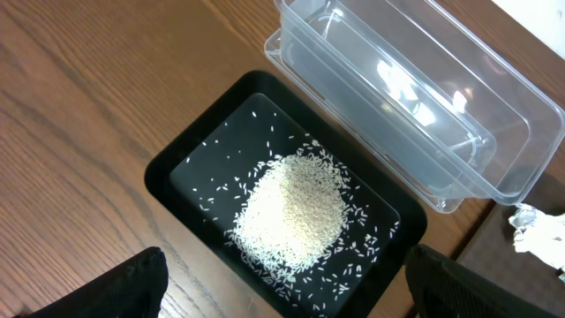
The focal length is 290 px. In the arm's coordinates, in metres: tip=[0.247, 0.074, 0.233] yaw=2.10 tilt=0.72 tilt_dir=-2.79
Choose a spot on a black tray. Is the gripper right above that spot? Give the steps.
Black tray: at (258, 95)
Going straight down, the gripper lands at: (252, 240)
Offset right in the image ≈ 0.001 m
Offset up in the image ≈ 0.179 m
Image right, in the arm's axes = (cos(yaw), sin(yaw)) = (cos(2.10), sin(2.10)) = (-0.505, 0.863)
Image up, in the arm's axes = (-sin(yaw), cos(yaw)) = (-0.863, -0.505)
Move = offset right × image right + offset up × image up = 0.001 × (-0.505, 0.863) + 0.179 × (-0.863, -0.505) = (-0.155, -0.090) m
Goal = tip + move = (0.247, 0.074) + (-0.155, -0.090) = (0.092, -0.016) m
Length of the move = √((-0.155)² + (-0.090)²) = 0.179 m
Lined up (within 0.02 m)? 0.179 ≥ 0.02, so no
